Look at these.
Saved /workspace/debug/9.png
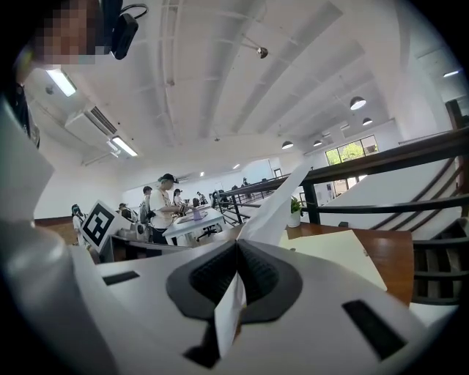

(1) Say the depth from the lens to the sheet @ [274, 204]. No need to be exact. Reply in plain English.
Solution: Depth: 5 inches.
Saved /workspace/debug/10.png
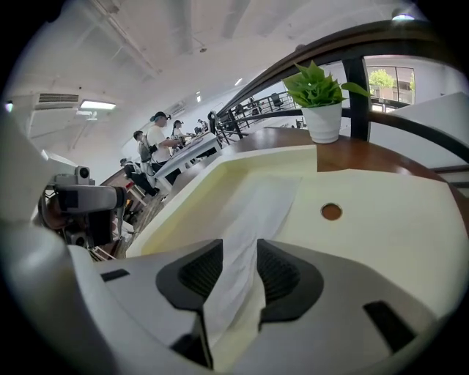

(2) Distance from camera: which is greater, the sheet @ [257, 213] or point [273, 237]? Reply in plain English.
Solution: The sheet @ [257, 213] is more distant.
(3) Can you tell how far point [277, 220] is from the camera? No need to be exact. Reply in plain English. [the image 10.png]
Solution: The camera is 6 inches from point [277, 220].
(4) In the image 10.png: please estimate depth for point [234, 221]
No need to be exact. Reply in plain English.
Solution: Approximately 7 inches.
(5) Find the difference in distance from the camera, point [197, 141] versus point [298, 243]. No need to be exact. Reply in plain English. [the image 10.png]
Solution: About 51 inches further away.
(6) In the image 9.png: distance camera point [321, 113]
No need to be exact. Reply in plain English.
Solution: Somewhere near 141 inches.
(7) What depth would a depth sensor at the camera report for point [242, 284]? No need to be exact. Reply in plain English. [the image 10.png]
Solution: 4 inches, roughly.
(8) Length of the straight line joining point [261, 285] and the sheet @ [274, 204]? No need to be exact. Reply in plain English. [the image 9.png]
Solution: Roughly 3 inches in a straight line.
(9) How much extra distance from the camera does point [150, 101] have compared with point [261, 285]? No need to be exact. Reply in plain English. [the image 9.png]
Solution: Just about 67 inches.
